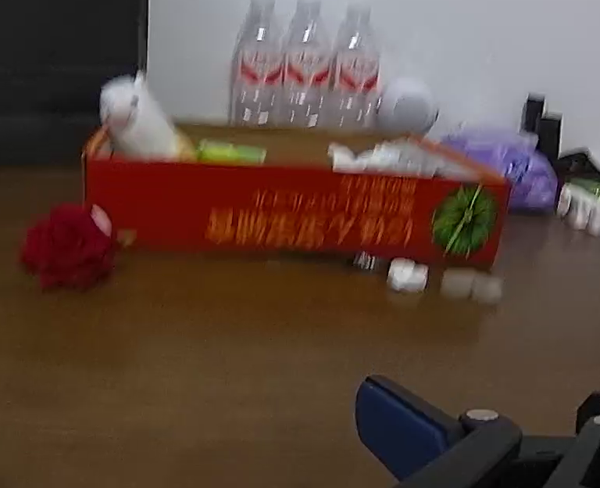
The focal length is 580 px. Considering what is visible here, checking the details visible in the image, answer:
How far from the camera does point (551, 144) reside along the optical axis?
77.3 cm

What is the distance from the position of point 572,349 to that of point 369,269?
6.18 inches

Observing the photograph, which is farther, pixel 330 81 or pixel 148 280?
pixel 330 81

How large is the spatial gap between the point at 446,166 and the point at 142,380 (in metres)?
0.390

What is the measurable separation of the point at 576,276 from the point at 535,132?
0.393 meters

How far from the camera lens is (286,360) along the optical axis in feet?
0.945

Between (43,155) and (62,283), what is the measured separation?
1.163 feet

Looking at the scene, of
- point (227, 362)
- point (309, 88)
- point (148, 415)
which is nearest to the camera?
point (148, 415)

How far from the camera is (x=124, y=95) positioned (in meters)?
0.465

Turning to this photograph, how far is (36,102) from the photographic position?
599mm

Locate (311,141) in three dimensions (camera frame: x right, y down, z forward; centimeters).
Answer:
(1.4, -10.8, 61.7)

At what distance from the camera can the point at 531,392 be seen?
0.281m

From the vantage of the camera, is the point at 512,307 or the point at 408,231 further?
the point at 408,231

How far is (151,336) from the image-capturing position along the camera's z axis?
290 millimetres

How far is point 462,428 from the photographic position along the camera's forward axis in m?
0.105

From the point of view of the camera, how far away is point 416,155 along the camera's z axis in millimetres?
582

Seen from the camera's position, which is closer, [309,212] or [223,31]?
[309,212]

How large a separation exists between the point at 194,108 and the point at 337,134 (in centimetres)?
22.8

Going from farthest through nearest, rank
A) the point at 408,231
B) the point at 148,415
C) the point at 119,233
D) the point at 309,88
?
the point at 309,88, the point at 408,231, the point at 119,233, the point at 148,415

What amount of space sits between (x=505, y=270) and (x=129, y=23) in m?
0.459

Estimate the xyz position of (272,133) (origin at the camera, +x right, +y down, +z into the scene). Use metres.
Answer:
(-0.028, -0.116, 0.608)

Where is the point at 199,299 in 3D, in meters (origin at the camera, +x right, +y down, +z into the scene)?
(-0.059, 0.033, 0.339)

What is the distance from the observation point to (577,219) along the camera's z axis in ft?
2.091
